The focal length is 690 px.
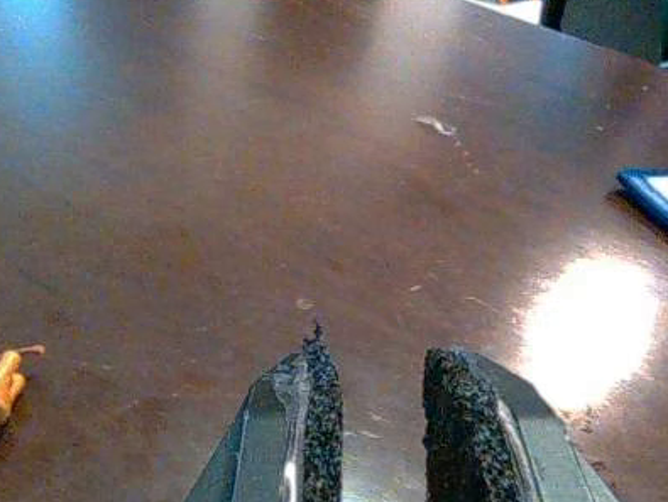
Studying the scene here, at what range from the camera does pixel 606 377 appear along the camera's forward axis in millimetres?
223

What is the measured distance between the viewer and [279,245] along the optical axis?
0.256 meters

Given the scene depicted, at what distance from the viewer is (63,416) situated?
0.545 feet

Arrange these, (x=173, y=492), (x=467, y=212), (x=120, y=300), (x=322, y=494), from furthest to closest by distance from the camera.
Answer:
(x=467, y=212) → (x=120, y=300) → (x=173, y=492) → (x=322, y=494)

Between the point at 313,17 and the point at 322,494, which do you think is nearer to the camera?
the point at 322,494

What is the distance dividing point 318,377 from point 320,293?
0.456 ft

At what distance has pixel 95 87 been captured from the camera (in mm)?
347

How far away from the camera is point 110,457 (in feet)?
0.519

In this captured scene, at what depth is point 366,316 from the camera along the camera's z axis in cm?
22.6

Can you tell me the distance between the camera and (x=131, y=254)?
23.3cm

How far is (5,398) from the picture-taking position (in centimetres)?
16.2

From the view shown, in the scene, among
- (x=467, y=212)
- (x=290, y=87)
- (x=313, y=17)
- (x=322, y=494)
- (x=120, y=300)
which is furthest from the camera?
(x=313, y=17)

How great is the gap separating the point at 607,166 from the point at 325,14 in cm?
25.9

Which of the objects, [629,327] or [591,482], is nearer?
[591,482]

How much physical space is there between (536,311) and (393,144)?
0.142 m

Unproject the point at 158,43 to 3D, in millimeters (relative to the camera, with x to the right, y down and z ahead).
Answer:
(-106, -125, 417)

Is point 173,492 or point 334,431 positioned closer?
point 334,431

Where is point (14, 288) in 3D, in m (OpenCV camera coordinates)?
(-0.098, 0.012, 0.207)

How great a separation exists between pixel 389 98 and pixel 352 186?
0.421ft

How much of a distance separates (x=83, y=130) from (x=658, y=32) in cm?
73.8

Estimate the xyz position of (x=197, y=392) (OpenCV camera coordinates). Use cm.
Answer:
(-3.7, 3.8, 18.2)

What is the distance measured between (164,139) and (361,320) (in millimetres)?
145

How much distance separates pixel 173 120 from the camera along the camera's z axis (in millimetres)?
332
